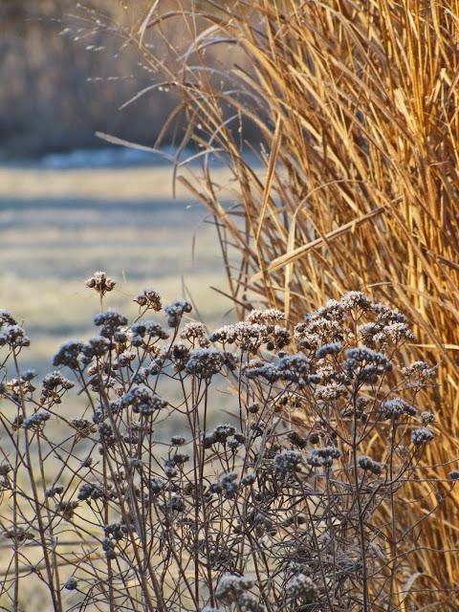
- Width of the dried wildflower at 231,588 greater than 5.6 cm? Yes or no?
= No.
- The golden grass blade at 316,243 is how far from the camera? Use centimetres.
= 167
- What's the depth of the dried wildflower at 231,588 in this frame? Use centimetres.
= 118
